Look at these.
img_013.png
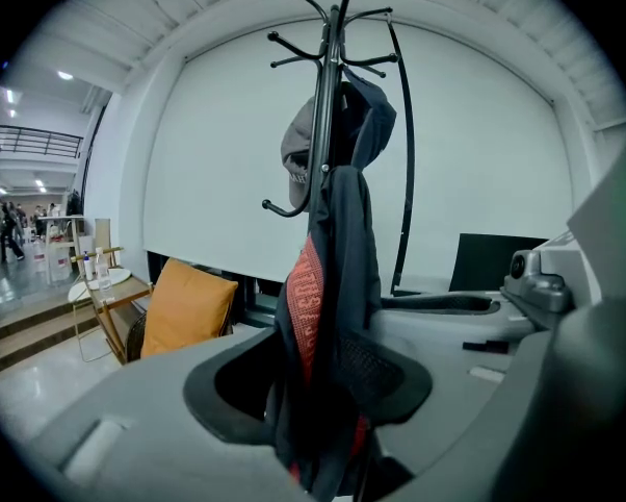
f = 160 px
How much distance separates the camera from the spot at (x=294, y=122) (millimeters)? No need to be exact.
291 millimeters

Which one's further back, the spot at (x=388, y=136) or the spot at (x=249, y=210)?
the spot at (x=249, y=210)

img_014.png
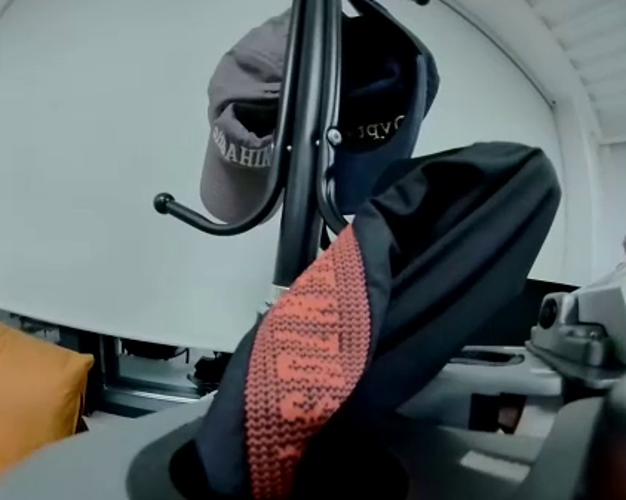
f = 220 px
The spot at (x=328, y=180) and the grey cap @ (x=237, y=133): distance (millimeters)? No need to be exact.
100 millimeters

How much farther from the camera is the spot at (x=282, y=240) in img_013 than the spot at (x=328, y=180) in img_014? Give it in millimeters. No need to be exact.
509 millimeters

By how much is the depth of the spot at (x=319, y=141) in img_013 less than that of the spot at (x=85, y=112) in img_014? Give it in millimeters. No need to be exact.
144 millimeters

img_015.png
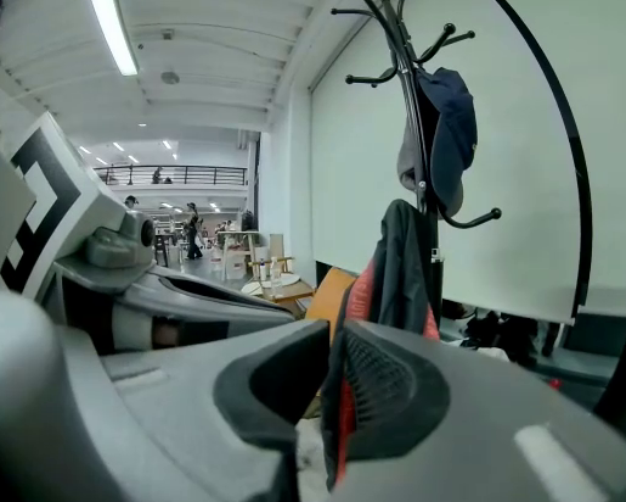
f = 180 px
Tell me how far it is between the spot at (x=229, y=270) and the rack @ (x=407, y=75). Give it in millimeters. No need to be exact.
3195 millimeters

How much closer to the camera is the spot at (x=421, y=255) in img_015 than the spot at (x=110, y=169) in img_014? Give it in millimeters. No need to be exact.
218 millimeters

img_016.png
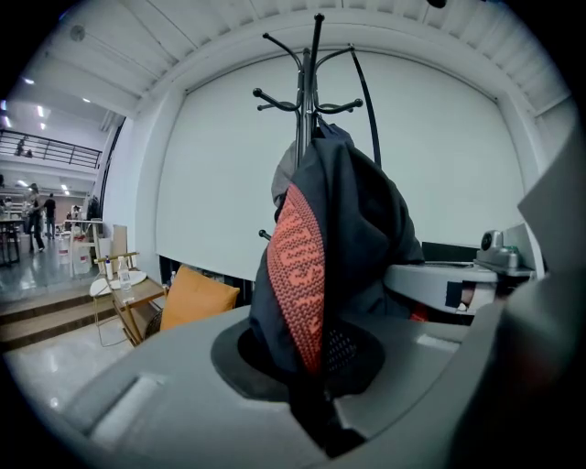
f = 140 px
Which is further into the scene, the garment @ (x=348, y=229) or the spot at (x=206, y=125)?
the spot at (x=206, y=125)

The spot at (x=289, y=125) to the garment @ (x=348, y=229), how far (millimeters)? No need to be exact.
863 millimeters

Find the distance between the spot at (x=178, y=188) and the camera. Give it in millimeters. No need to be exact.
905 millimeters

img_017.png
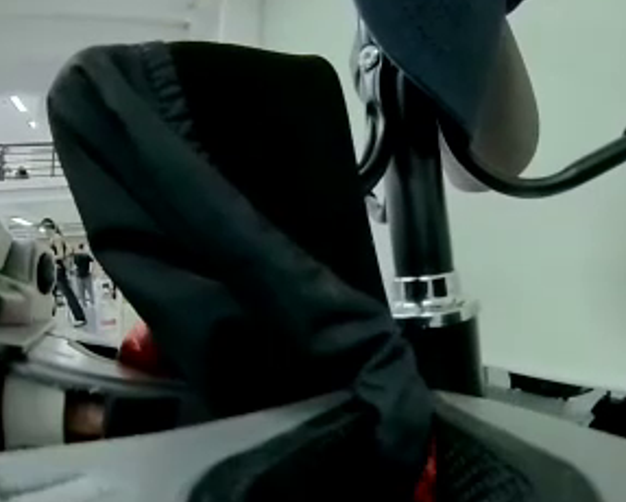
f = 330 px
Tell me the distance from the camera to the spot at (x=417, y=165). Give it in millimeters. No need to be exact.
146 millimeters

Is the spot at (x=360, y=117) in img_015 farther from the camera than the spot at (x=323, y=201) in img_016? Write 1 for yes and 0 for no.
1

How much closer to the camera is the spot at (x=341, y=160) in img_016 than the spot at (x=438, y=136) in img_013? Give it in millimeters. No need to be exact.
398 millimeters

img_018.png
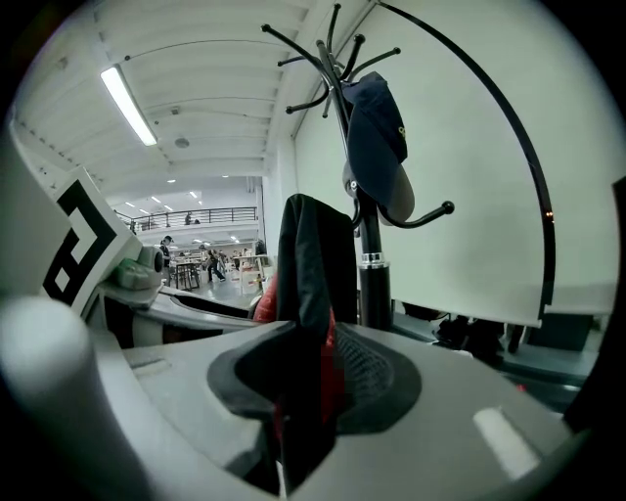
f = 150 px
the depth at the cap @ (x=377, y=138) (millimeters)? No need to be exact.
153 millimeters

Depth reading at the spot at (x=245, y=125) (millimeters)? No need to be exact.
1684 millimeters

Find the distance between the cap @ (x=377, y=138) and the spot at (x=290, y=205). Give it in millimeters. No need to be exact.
146 millimeters

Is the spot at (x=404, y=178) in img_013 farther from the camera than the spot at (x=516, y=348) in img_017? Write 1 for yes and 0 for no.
1

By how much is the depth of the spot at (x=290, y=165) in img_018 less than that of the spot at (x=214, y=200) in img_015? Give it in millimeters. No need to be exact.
2792 millimeters

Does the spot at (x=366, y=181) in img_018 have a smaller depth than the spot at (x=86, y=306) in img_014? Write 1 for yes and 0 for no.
1

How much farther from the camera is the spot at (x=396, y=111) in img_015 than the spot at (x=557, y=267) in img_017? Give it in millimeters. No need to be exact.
288 millimeters

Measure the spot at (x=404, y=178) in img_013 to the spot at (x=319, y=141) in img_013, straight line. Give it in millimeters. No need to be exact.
491 millimeters

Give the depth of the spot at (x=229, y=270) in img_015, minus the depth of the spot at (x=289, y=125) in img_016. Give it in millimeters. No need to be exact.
2255 millimeters

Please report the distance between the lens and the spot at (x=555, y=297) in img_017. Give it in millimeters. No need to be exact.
407 millimeters

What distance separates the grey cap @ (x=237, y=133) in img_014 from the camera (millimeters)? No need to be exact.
187 millimeters

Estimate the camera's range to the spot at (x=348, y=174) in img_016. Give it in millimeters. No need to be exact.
95 millimeters

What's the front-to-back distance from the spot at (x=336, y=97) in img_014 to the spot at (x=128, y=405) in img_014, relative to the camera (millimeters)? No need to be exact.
305 millimeters

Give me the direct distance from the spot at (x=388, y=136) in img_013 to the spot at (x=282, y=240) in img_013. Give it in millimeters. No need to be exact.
541 millimeters

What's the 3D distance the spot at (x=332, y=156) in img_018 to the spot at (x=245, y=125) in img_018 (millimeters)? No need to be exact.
1760 millimeters

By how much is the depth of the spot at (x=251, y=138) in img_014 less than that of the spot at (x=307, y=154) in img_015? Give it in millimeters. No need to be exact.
1476 millimeters

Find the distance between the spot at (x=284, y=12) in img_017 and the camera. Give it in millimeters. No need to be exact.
1352 millimeters

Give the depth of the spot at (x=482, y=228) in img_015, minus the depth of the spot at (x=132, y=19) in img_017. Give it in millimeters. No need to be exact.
-1824 millimeters

